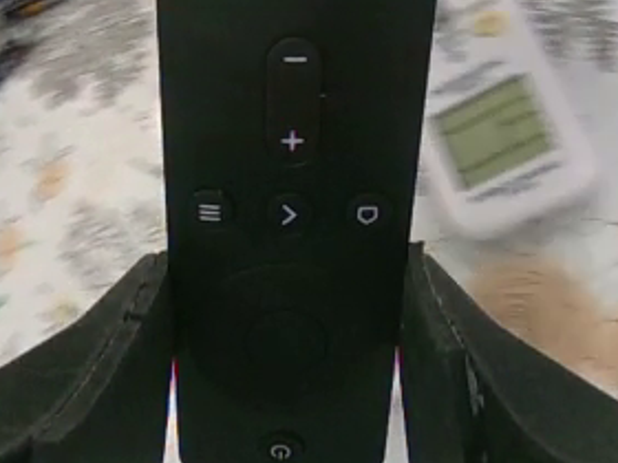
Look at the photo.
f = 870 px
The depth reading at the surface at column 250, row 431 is 0.154 meters.
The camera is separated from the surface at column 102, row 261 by 0.341 meters.
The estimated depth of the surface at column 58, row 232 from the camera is 0.352 meters.
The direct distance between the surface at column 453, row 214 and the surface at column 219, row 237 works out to 0.142 meters.
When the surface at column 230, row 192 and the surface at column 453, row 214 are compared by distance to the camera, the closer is the surface at column 230, row 192.
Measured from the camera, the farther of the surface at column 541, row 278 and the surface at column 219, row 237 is the surface at column 541, row 278.
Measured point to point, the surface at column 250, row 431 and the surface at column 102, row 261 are 0.201 meters apart.
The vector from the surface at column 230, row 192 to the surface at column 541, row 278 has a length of 0.166 meters.
